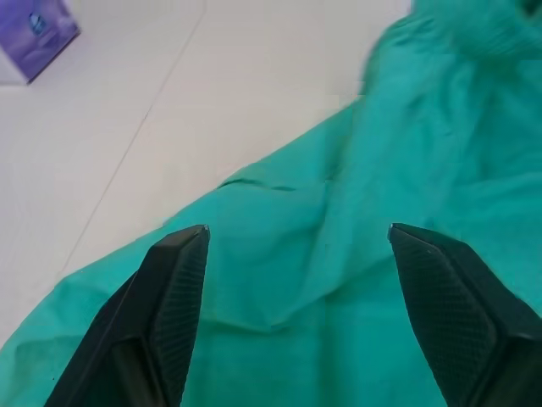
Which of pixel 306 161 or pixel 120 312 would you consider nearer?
pixel 120 312

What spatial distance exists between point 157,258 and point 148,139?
0.257 metres

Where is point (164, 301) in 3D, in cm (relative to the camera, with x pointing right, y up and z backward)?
(-2.1, -1.9, -6.5)

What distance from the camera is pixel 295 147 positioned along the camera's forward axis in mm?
211

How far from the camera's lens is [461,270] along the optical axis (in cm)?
6.9

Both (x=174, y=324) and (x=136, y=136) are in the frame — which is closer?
(x=174, y=324)

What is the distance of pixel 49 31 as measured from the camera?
42.1 centimetres

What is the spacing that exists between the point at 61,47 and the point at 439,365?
0.544 meters

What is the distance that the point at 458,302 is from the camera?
68 mm

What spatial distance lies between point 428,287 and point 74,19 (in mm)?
557

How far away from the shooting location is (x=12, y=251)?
0.834 ft

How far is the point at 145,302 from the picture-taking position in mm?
64

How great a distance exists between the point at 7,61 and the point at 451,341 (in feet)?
1.655

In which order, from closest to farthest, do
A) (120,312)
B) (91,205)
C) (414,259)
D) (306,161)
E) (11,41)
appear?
(120,312) → (414,259) → (306,161) → (91,205) → (11,41)

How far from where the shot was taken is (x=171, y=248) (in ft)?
0.259

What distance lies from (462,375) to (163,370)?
0.060 meters

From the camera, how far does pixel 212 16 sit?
428mm

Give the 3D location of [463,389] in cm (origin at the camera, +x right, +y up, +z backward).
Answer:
(3.9, -3.8, -6.7)

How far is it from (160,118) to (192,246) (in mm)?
270

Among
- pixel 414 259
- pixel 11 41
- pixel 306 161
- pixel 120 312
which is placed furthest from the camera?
pixel 11 41

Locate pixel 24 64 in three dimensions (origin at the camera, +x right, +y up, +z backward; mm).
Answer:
(-298, 170, -396)

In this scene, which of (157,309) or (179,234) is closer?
(157,309)

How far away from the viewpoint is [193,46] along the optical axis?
0.391 meters
